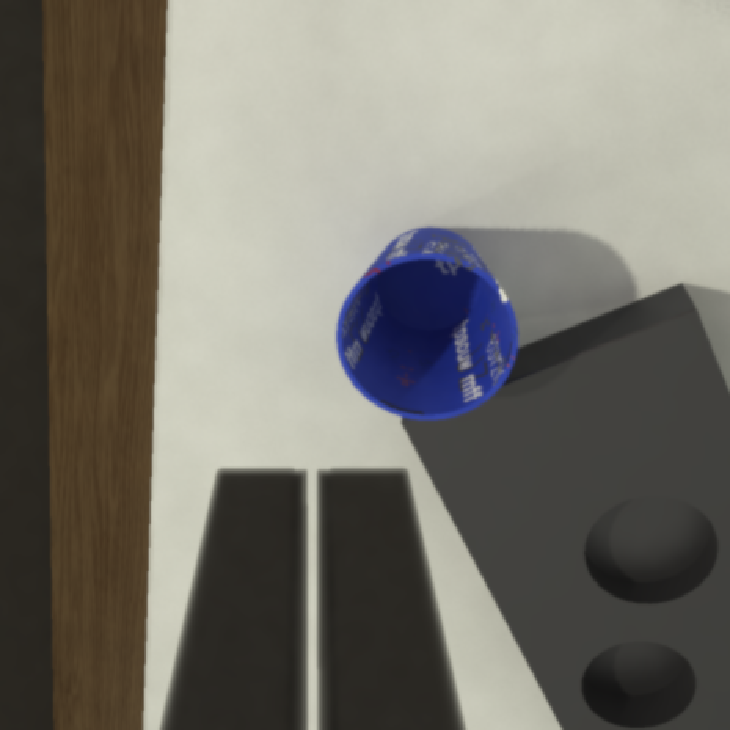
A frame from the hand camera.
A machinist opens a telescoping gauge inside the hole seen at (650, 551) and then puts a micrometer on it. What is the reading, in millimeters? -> 38 mm
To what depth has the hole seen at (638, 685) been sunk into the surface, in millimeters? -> 15 mm
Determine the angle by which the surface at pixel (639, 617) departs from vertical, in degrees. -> 90 degrees
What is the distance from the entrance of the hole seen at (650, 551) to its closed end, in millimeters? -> 11 mm
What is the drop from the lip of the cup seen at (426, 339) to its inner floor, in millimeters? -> 41 mm
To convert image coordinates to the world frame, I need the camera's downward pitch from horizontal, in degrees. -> 65 degrees
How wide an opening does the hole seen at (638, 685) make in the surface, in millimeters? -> 35 mm
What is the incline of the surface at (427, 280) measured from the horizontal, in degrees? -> 0 degrees
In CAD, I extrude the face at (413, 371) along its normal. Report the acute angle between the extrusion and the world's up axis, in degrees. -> 81 degrees
